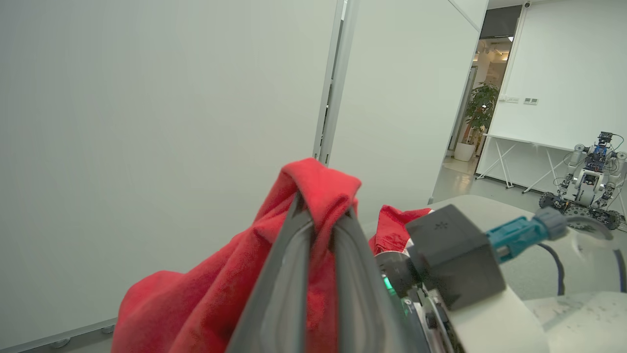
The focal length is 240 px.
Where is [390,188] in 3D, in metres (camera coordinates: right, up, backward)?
(0.379, -0.099, -1.184)

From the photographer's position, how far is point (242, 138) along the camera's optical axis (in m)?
0.640

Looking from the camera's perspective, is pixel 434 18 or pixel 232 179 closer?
pixel 232 179

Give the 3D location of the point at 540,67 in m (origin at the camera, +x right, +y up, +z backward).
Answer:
(3.007, 1.345, -3.028)

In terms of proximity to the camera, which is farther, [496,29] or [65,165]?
[496,29]

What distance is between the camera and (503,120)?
3476 mm

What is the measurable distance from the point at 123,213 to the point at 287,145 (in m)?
0.443

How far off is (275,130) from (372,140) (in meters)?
0.456

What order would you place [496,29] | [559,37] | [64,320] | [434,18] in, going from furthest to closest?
1. [496,29]
2. [559,37]
3. [434,18]
4. [64,320]

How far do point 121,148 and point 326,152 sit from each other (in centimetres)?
57.9

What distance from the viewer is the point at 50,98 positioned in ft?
1.271

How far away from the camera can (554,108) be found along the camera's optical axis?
292.0 cm

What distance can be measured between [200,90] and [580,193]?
3.267 meters

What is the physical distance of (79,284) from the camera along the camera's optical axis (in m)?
0.493

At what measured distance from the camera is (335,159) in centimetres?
88.8

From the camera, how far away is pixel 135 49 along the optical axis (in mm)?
441

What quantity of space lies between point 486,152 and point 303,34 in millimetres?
4179

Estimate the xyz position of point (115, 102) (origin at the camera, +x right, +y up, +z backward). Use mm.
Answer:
(-384, 129, -449)

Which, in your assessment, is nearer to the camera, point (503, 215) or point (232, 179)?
point (232, 179)

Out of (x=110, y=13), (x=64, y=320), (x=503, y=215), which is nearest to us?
(x=110, y=13)

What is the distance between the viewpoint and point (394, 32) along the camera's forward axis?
0.872m

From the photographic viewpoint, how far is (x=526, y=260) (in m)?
0.578

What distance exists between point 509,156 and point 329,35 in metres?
3.989
